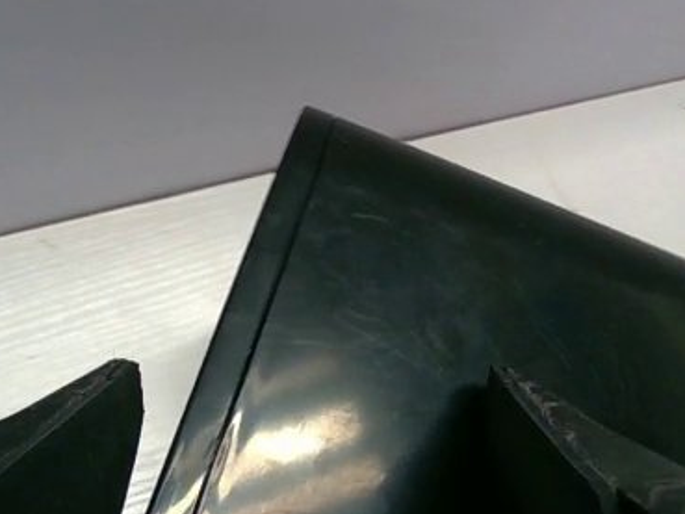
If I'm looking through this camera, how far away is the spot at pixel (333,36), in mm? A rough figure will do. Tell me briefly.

Looks like 300 mm.

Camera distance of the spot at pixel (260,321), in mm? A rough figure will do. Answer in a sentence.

It's 136 mm away.

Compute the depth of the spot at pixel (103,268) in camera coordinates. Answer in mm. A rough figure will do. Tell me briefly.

Roughly 328 mm from the viewpoint.

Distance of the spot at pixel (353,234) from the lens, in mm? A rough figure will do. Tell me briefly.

151 mm or so.

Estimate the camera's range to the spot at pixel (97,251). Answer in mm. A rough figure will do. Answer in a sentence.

The camera is 331 mm from the spot at pixel (97,251).

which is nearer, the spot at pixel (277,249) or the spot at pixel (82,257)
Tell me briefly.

The spot at pixel (277,249).

